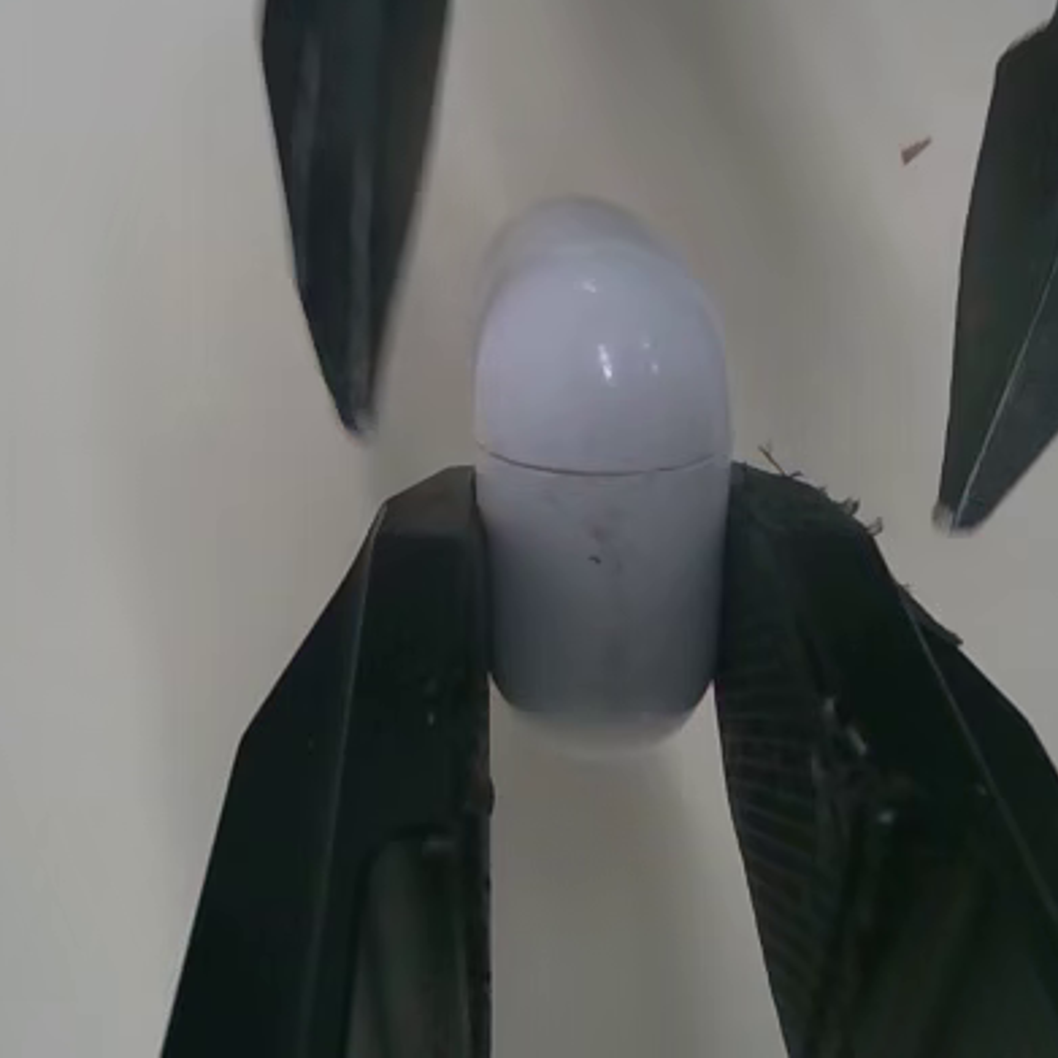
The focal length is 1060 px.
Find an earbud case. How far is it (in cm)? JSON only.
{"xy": [588, 542], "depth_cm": 7.6}
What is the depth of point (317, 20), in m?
0.098
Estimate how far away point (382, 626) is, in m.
0.070
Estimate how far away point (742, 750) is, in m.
0.078
